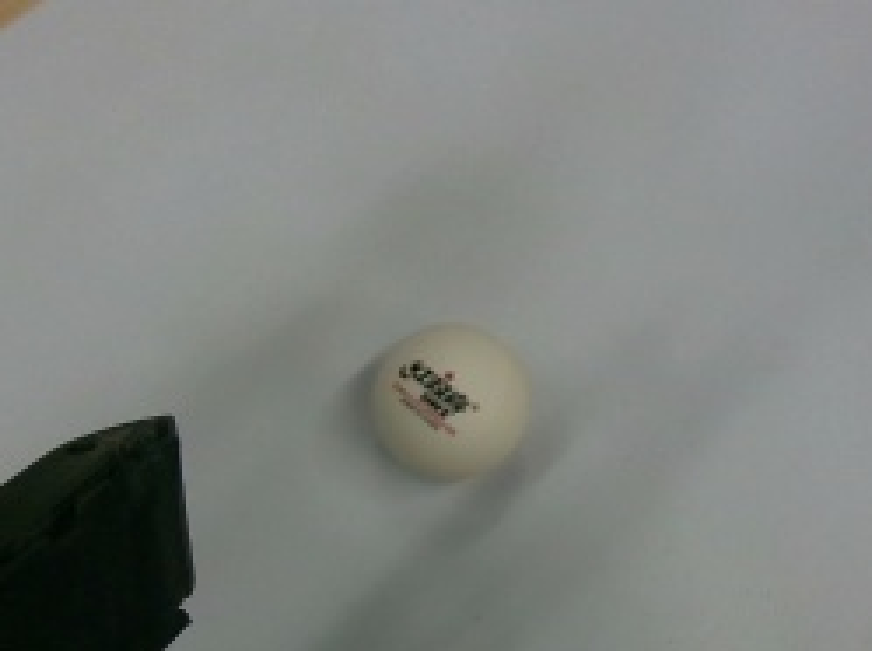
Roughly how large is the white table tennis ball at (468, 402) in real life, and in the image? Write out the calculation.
Physical size ≈ 3.7 cm
Opposite edges: (372, 402), (527, 402)
Size in pixels = 527 - 372 = 155 px
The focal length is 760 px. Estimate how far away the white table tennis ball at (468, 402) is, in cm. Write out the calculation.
Depth = focal length * physical size / size in pixels = 760 * 3.7 / 155 = 18.1 cm
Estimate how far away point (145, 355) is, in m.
0.22
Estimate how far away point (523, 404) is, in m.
0.19
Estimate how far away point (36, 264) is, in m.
0.22
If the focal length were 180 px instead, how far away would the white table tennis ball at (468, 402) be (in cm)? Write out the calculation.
Depth = focal length * physical size / size in pixels = 180 * 3.7 / 155 = 4.3 cm
